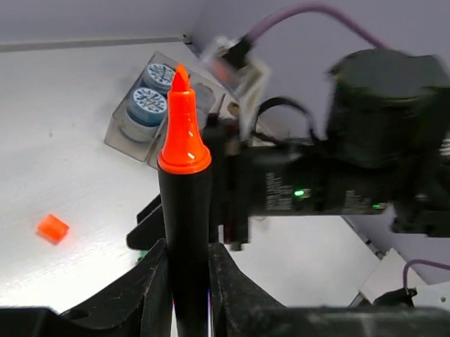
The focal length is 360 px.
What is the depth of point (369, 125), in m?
0.209
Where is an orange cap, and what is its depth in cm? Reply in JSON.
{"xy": [183, 155], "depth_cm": 10.5}
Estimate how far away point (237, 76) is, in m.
0.245
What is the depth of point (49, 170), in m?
0.516
